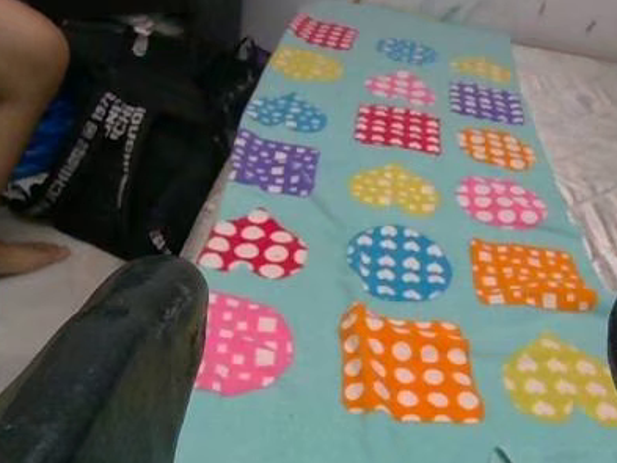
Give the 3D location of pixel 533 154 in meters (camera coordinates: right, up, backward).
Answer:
(0.347, 0.118, -0.971)

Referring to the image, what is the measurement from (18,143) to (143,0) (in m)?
0.331

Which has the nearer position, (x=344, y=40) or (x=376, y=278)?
(x=376, y=278)

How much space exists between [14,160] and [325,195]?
515 millimetres

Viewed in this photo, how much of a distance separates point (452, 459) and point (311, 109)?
620 mm

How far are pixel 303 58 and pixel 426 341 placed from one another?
0.667 m

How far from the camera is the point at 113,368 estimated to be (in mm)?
69

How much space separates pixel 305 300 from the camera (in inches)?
25.15

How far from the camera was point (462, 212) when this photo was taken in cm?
81.1

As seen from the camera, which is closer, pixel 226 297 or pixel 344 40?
pixel 226 297

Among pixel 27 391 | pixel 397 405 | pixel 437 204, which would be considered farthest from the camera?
pixel 437 204

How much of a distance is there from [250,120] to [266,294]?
1.198 ft

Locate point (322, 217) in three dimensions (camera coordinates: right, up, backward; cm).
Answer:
(1.8, 1.6, -76.5)

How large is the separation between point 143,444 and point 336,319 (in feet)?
1.807

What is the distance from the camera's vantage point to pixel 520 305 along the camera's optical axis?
26.44 inches

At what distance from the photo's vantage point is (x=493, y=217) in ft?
2.664

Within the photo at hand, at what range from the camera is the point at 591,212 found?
0.855 metres

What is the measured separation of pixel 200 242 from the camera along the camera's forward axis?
2.316 feet

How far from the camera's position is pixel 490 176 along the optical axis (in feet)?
2.940

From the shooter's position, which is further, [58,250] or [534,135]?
[58,250]

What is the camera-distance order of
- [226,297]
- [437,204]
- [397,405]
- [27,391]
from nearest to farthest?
1. [27,391]
2. [397,405]
3. [226,297]
4. [437,204]

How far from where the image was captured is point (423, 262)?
0.718m

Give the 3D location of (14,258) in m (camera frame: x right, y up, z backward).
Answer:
(-0.500, -0.048, -1.143)
